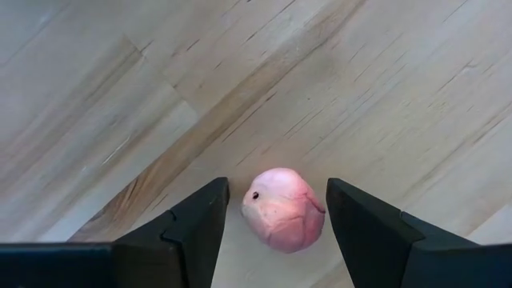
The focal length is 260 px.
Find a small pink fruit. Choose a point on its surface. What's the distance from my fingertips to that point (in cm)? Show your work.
Where the fingertips would meet: at (282, 192), depth ≈ 11.0 cm
Small pink fruit: at (283, 210), depth ≈ 8.9 cm
Forward = object depth − fingertip depth = 8.9 − 11.0 = -2.1 cm
Right of the fingertips ≈ -0.1 cm
Down from the fingertips ≈ 0.3 cm
Distance = √(forward² + right² + down²) = √((-2.1)² + (-0.1)² + 0.3²) = 2.1 cm
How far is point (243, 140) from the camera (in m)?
0.102
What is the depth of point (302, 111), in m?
0.103
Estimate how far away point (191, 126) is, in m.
0.098
